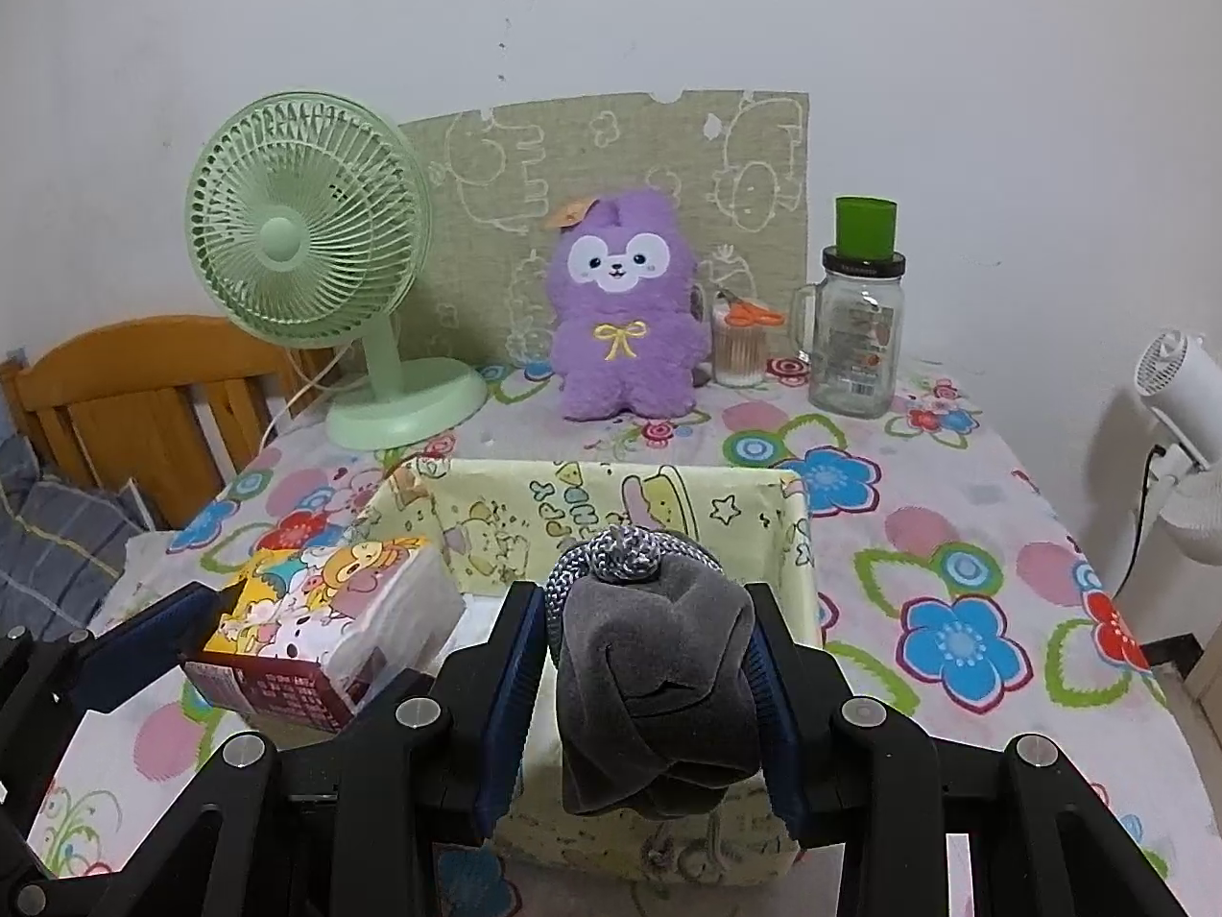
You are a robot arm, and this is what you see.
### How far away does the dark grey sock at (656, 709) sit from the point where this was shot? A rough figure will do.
About 8 cm.

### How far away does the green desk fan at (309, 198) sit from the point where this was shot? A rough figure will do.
About 35 cm.

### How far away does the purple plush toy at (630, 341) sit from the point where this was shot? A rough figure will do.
About 49 cm.

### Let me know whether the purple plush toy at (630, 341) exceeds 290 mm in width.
No

